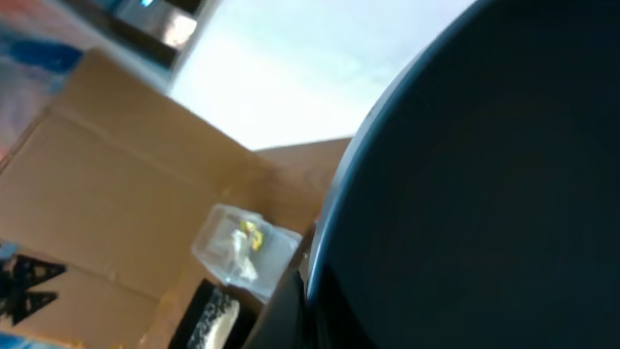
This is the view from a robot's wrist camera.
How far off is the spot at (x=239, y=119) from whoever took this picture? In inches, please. 38.9
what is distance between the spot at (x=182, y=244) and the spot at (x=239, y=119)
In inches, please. 19.7
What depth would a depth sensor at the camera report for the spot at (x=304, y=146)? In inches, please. 34.3
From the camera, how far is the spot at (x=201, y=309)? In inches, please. 31.6
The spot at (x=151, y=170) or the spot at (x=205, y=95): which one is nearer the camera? spot at (x=205, y=95)
